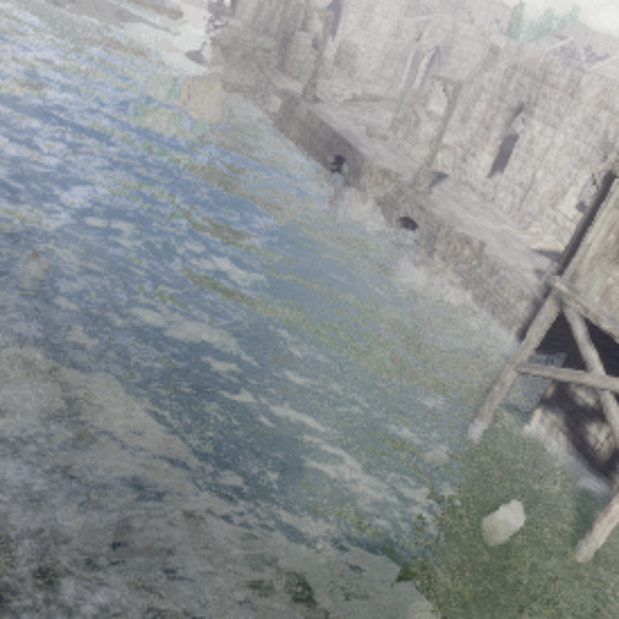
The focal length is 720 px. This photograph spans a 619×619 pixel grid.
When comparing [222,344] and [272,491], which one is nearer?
[272,491]

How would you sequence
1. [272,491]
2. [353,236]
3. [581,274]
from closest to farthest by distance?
[272,491]
[581,274]
[353,236]

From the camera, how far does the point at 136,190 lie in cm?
2997

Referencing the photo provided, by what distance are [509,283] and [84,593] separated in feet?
67.5

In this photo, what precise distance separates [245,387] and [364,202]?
1890cm

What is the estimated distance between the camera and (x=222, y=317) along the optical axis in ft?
72.9

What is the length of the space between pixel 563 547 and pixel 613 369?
208 inches

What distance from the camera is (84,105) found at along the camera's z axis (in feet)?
127

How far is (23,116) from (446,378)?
22473 millimetres

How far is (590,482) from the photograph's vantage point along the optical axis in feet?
61.9

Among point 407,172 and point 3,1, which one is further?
point 3,1

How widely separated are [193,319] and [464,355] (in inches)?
363

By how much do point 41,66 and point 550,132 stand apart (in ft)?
87.6

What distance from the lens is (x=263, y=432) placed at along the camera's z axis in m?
17.2

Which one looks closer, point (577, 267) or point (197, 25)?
point (577, 267)

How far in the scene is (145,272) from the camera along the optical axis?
76.4 ft

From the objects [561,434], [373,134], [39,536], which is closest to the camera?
[39,536]

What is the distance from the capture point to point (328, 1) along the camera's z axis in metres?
75.2

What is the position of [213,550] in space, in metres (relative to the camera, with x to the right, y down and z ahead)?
(-1.79, 4.47, 12.83)

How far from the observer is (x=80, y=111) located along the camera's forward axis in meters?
37.5

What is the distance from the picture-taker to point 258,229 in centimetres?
3027

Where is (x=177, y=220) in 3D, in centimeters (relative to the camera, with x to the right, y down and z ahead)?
(-495, -309, 2853)

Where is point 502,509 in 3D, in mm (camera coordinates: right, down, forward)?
(4476, 4630, 16090)
